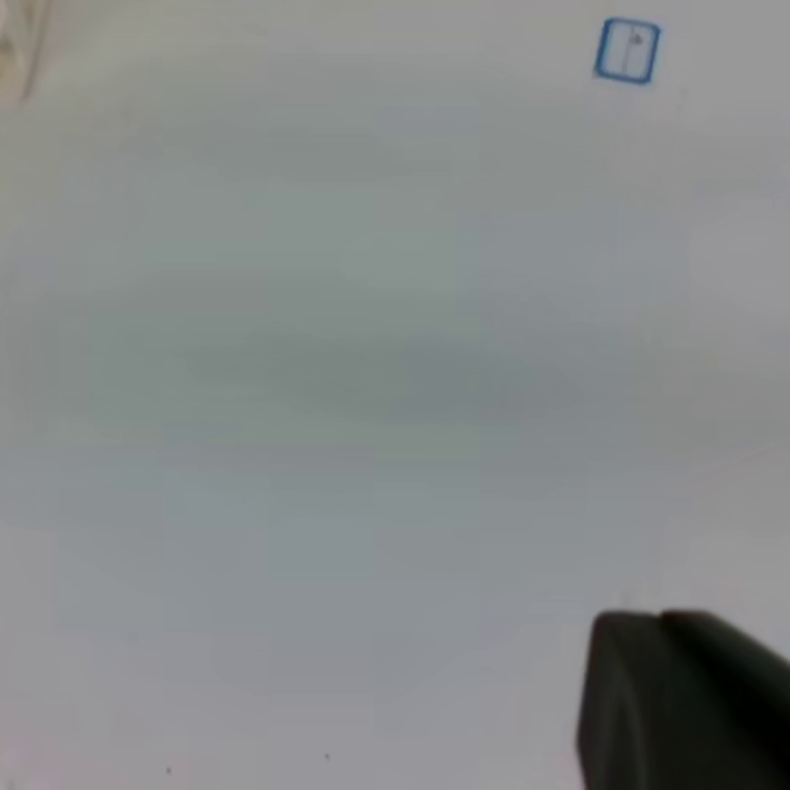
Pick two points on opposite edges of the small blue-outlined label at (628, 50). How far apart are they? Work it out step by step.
Actual span ≈ 2.9 cm
Opposite edges: (599, 45), (655, 55)
Apparent span = √((655 − 599)² + (55 − 45)²) = 57 px
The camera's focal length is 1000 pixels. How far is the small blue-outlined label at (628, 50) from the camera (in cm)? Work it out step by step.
Depth = focal length × actual span ÷ apparent span = 1000 × 2.9 ÷ 57 = 50.9 cm
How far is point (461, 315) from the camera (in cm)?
45.4
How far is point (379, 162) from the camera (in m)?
0.49
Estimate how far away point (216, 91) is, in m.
0.52
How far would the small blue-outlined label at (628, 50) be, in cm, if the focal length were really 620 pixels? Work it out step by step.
Depth = focal length × actual span ÷ apparent span = 620 × 2.9 ÷ 57 = 31.5 cm
